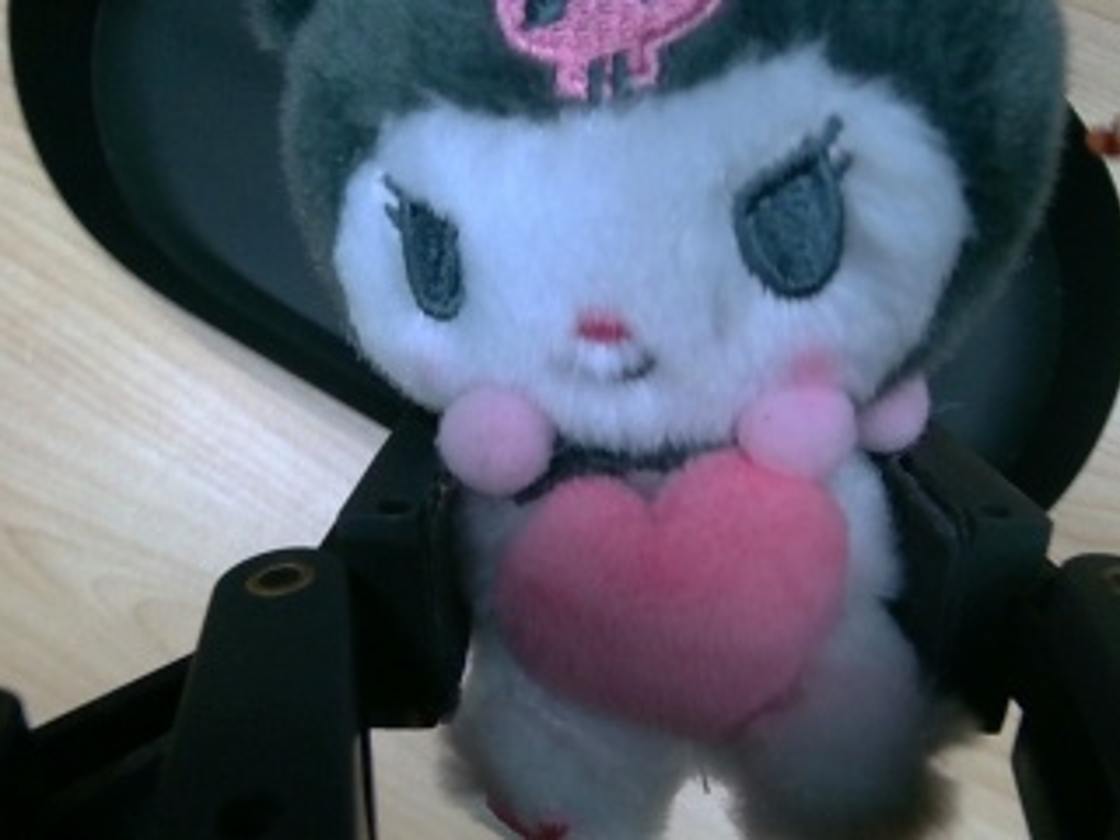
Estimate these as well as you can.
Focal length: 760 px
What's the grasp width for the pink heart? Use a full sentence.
To fit around the pink heart, the fingers should spread 1.2 inches.
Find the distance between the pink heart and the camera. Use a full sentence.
From the viewpoint of this photo, the pink heart is 2.8 inches away.
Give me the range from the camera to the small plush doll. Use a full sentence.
Judging by eye, the small plush doll is 2.6 inches from the camera.
